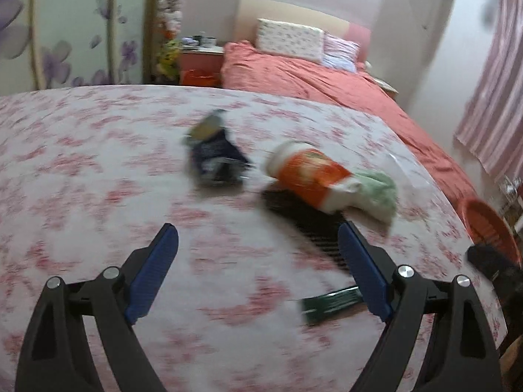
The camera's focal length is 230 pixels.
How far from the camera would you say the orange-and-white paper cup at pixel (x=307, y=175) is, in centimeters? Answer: Somewhere near 21 centimeters.
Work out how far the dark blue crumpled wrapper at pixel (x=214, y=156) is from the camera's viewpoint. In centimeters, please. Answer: The dark blue crumpled wrapper at pixel (x=214, y=156) sits about 25 centimeters away.
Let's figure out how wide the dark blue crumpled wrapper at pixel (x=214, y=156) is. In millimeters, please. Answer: Probably around 58 millimeters.
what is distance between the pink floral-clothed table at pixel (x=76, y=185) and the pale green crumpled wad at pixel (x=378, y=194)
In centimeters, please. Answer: Roughly 34 centimeters.
